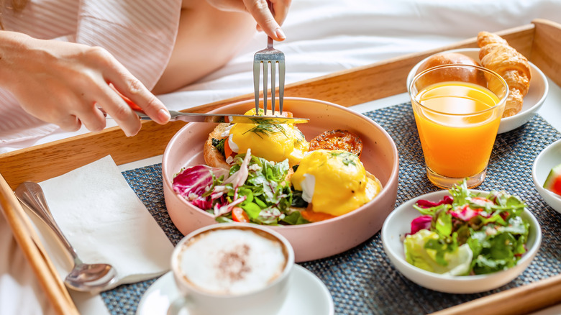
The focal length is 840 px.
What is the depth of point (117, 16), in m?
0.90
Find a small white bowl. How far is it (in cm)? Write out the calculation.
Position in the image: (449, 282)
Edge pixels: (382, 239), (525, 267)
Size in pixels = √((525 − 382)² + (267 − 239)²) = 146 px
Real size ≈ 10.5 cm
Depth = focal length × real size / size in pixels = 840 × 10.5 / 146 = 60.4 cm
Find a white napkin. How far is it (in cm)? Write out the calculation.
Position in the image: (105, 224)
Edge pixels: (50, 179), (164, 272)
Size in pixels = √((164 − 50)² + (272 − 179)²) = 147 px
Real size ≈ 12.3 cm
Depth = focal length × real size / size in pixels = 840 × 12.3 / 147 = 70.3 cm
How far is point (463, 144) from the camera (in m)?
0.69
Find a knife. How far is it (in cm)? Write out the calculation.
Position in the image: (228, 119)
Edge pixels: (134, 111), (308, 120)
Size in pixels = √((308 − 134)² + (120 − 111)²) = 174 px
Real size ≈ 14.9 cm
Depth = focal length × real size / size in pixels = 840 × 14.9 / 174 = 71.9 cm
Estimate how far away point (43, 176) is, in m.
0.77
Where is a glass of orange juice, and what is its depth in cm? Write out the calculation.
Position in the image: (457, 120)
Edge pixels: (453, 185), (460, 64)
Size in pixels = √((460 − 453)² + (185 − 64)²) = 121 px
Real size ≈ 10.2 cm
Depth = focal length × real size / size in pixels = 840 × 10.2 / 121 = 70.8 cm
